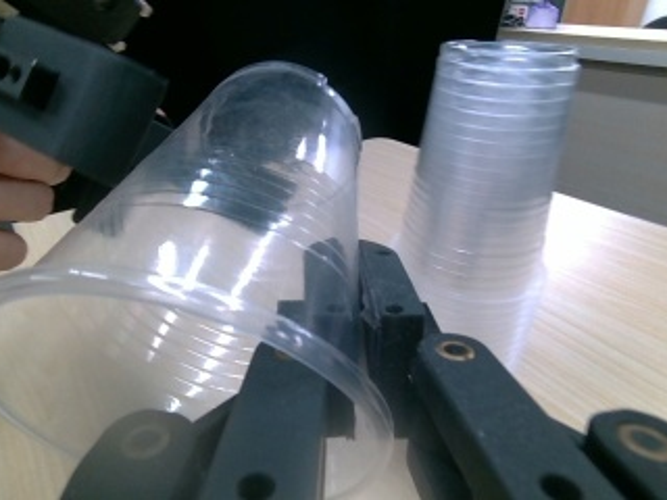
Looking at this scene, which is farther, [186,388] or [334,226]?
[186,388]

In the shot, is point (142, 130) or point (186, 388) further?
point (186, 388)

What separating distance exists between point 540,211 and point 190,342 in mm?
147

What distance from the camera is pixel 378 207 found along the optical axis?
19.29 inches

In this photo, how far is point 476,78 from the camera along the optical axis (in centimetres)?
16.9

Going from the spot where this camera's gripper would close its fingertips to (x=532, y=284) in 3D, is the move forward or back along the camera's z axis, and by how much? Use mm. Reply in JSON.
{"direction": "forward", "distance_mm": 90}

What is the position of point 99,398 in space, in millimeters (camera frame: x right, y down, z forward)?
(-70, 44, 131)

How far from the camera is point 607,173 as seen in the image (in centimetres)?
144.0

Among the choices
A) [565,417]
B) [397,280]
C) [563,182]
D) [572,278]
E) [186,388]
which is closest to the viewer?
[397,280]

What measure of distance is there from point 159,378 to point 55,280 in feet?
0.299

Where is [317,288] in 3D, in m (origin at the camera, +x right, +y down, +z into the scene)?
(-0.003, 0.007, 0.087)

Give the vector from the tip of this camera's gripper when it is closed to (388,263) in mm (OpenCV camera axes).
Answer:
(11, -3, -4)

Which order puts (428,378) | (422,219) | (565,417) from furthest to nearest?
(565,417) > (422,219) > (428,378)

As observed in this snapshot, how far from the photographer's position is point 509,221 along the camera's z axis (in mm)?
185

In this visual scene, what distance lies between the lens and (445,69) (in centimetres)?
18.0

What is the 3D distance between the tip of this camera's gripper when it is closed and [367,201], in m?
0.398

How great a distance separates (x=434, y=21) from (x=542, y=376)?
1.092 m

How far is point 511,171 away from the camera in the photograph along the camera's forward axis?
0.177 metres

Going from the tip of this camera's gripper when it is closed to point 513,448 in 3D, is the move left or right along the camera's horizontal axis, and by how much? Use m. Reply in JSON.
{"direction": "right", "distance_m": 0.019}

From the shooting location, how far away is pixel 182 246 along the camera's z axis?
80 mm

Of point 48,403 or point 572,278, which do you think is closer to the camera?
point 48,403

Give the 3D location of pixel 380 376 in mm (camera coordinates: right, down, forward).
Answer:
(9, 23, 84)

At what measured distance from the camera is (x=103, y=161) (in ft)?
0.277

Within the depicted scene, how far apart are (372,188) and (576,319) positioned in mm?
271

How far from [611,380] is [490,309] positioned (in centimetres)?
14.0

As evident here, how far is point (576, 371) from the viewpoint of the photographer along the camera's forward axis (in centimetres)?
28.6
